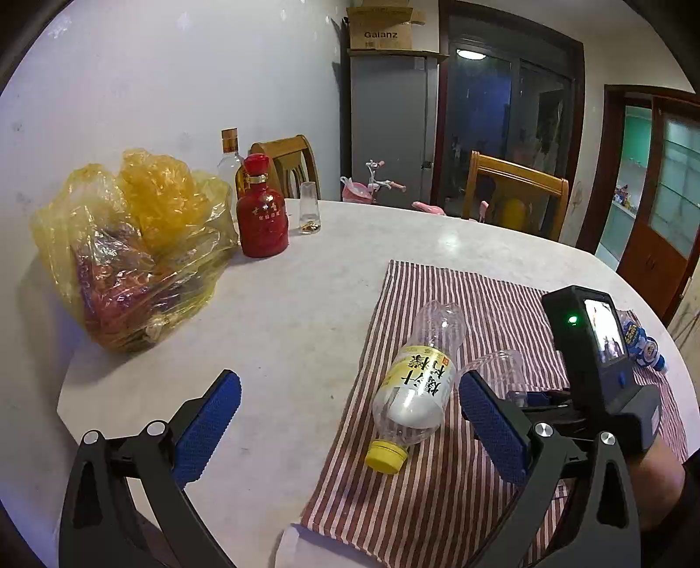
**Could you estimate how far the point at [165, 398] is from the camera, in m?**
0.246 m

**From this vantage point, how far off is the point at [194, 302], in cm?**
36.4 cm

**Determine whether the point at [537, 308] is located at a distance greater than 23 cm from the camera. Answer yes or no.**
yes

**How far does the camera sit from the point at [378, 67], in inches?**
50.1 in

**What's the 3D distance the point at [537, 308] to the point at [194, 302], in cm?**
56.1 cm

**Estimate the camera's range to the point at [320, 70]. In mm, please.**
1112 mm

